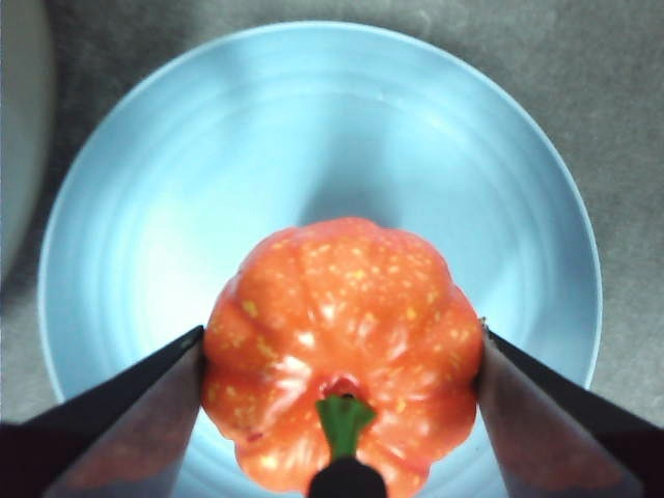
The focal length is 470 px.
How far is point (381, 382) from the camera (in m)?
0.105
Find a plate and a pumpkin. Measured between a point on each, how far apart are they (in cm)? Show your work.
Plate: pixel (311, 125), depth ≈ 18.7 cm
Pumpkin: pixel (341, 342), depth ≈ 10.3 cm
Offset across the image ≈ 7.1 cm
Depth offset = 18.7 - 10.3 = 8.4 cm
Straight-line distance = √(offset across the image² + depth offset²) = √(7.1² + 8.4²) = 11.0 cm
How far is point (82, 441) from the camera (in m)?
0.074
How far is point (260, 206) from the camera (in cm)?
19.2
